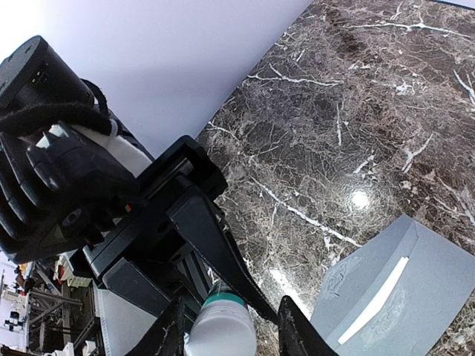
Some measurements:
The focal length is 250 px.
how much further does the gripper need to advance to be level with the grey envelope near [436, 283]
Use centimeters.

7.0 cm.

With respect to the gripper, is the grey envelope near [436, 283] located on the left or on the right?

Right.

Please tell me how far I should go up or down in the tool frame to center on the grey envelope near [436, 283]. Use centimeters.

Down 10.4 cm.

